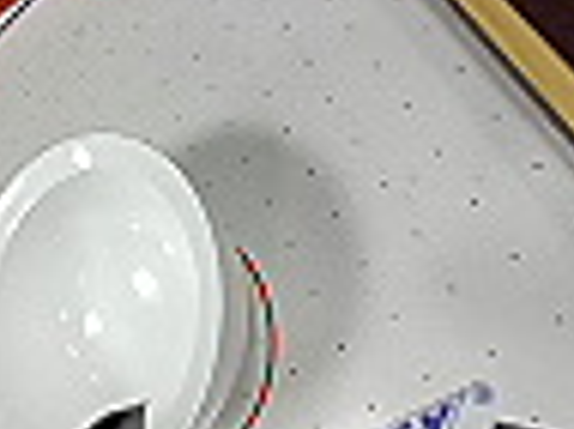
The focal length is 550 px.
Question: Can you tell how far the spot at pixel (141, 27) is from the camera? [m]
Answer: ~0.328 m.

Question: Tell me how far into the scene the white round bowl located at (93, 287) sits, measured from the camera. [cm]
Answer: ~26.1 cm.

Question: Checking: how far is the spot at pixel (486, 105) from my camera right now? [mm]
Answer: ~225 mm.

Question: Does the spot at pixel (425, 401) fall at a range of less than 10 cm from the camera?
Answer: Nope.

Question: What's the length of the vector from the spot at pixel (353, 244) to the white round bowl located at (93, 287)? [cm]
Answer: ~12.6 cm.

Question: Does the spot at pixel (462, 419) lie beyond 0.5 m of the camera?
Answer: Nope.

